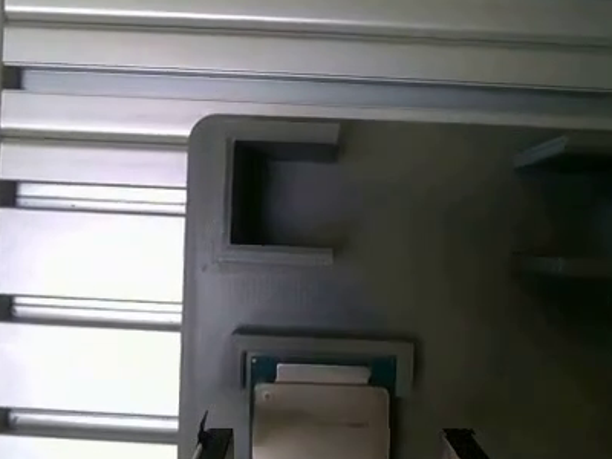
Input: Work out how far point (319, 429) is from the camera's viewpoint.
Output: Approximately 0.183 m.
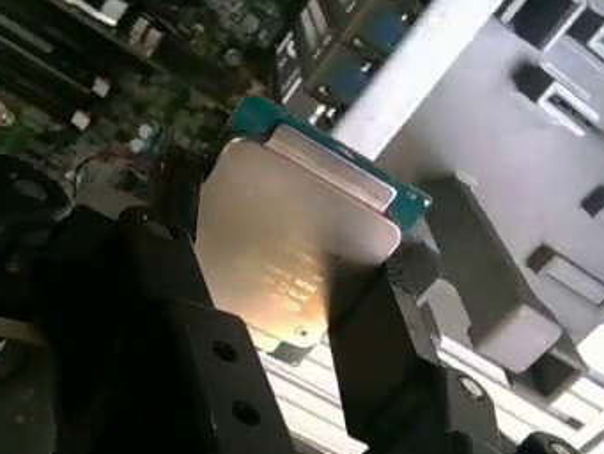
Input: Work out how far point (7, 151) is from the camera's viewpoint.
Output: Approximately 0.368 m.
